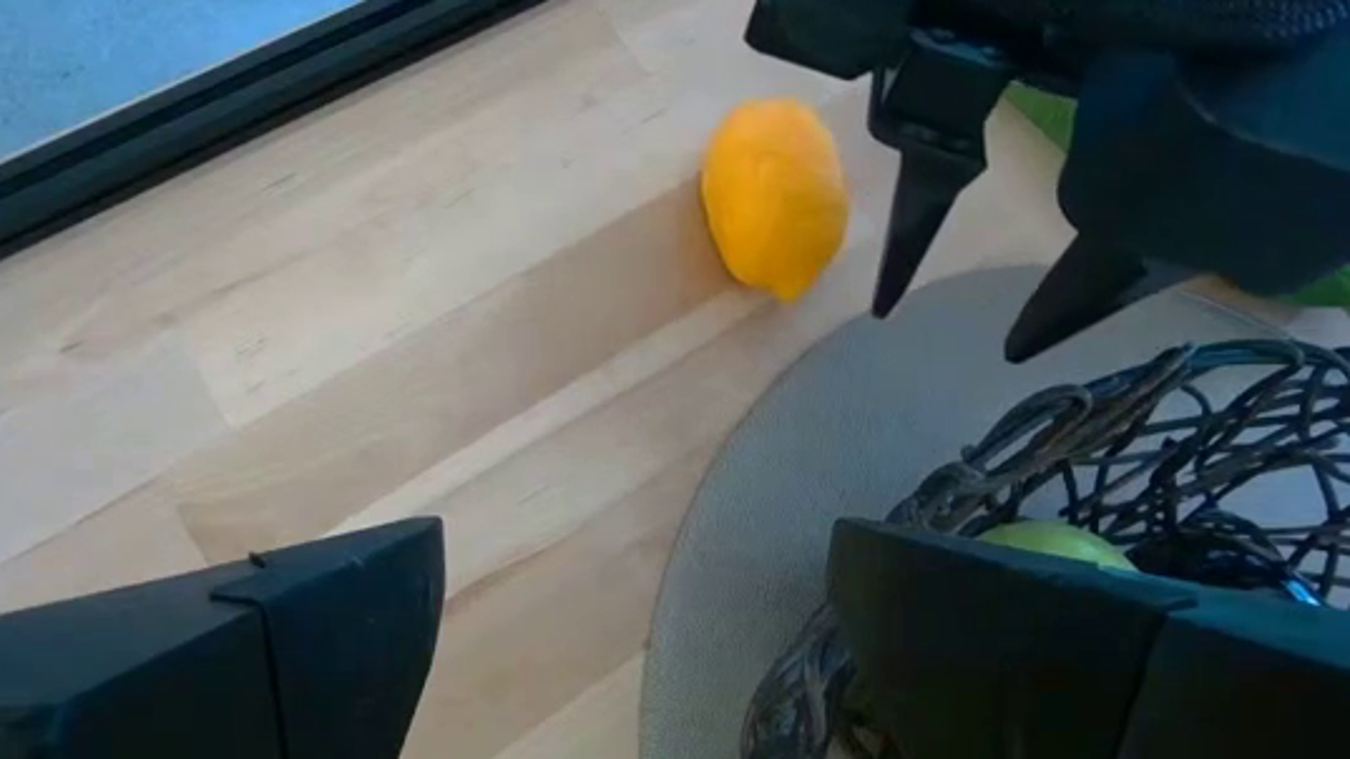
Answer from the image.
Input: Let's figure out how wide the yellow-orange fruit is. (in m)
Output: 0.054 m
